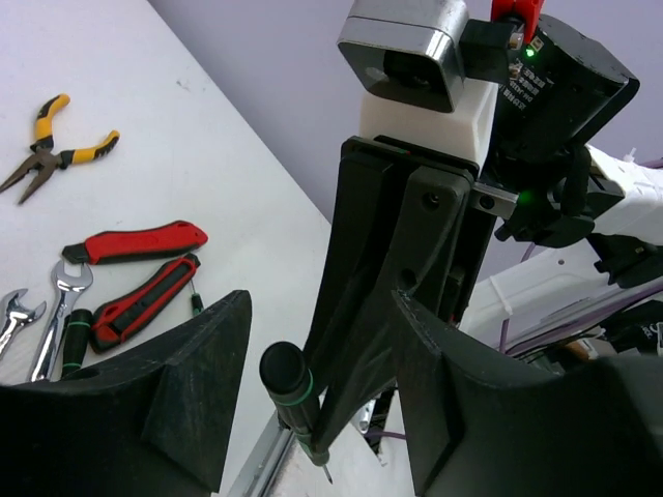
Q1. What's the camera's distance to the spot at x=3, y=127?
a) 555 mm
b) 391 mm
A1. b)

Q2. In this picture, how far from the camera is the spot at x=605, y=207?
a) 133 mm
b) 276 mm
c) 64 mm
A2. b)

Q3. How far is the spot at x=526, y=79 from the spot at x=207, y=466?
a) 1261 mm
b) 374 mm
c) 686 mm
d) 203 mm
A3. d)

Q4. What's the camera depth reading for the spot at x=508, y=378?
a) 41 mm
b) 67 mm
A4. b)

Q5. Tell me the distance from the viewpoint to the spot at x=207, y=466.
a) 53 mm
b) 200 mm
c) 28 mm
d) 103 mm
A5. d)

